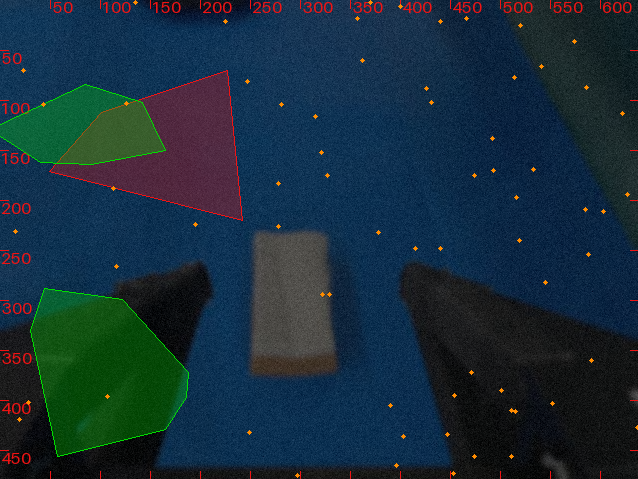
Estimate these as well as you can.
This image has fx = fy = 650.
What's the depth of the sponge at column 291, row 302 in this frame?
approximately 44.9 cm

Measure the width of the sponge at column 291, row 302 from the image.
approximately 5.5 cm

